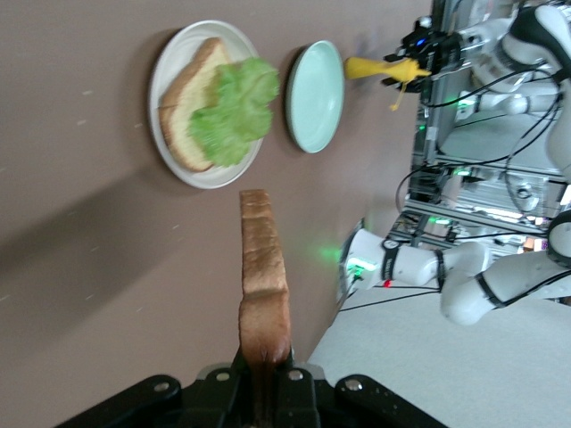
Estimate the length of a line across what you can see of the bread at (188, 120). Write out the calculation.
Actual size ≈ 14.7 cm
Edge pixels: (181, 164), (201, 44)
Apparent size = √((201 − 181)² + (164 − 44)²) = 122 px
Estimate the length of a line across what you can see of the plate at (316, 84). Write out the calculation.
Actual size ≈ 20.3 cm
Edge pixels: (308, 151), (321, 40)
Apparent size = √((321 − 308)² + (151 − 40)²) = 112 px
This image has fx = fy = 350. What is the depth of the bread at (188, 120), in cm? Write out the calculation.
Depth = focal length × actual size / apparent size = 350 × 14.7 / 122 = 42.2 cm
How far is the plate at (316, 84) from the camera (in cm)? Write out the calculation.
Depth = focal length × actual size / apparent size = 350 × 20.3 / 112 = 63.4 cm
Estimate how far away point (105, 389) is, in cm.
41.8
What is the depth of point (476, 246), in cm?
96.5
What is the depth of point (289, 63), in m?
0.595
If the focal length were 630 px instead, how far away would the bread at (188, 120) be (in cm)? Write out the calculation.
Depth = focal length × actual size / apparent size = 630 × 14.7 / 122 = 75.9 cm
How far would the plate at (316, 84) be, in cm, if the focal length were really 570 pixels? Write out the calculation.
Depth = focal length × actual size / apparent size = 570 × 20.3 / 112 = 103.3 cm
